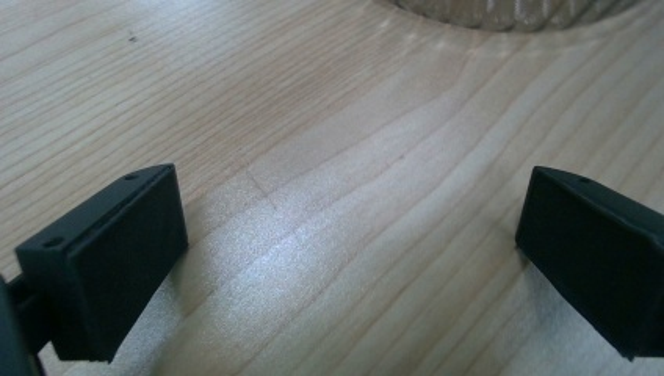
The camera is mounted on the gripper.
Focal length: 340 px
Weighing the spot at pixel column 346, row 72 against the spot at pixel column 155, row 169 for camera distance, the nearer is the spot at pixel column 155, row 169.
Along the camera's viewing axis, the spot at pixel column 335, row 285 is 9.2 centimeters out.
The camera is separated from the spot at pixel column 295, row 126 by 11.0 centimeters.
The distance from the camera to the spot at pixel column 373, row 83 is 11.7 centimeters.
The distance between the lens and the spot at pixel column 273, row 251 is 9.5 centimeters.
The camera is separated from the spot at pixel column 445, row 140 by 11.0 centimeters.
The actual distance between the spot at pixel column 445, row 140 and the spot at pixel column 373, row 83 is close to 3.1 centimeters.
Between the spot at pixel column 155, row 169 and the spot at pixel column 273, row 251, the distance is 3.7 centimeters.
